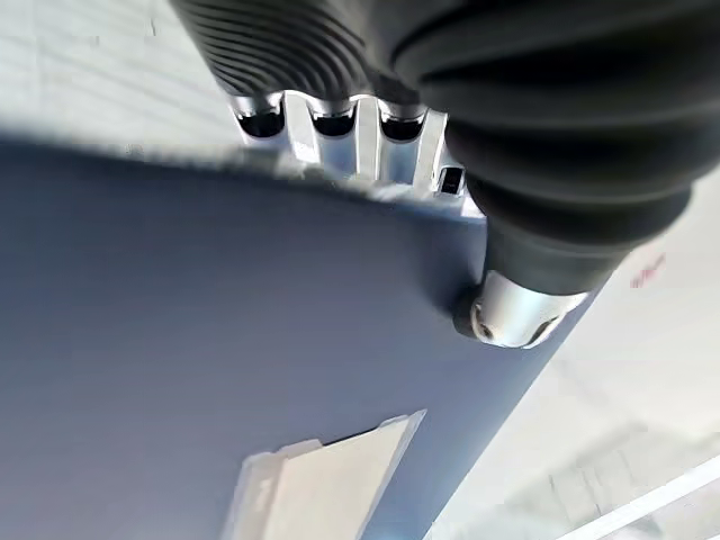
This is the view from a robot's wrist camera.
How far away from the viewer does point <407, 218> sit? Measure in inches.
Maybe 3.7 inches.
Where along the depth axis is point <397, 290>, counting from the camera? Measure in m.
The camera is 0.106 meters from point <397, 290>.
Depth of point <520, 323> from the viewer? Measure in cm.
It's roughly 10.4 centimeters from the lens.
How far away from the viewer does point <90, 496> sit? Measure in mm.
The camera is 87 millimeters from point <90, 496>.
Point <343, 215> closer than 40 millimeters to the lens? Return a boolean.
false
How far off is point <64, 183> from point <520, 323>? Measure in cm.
approx 10.5 centimeters
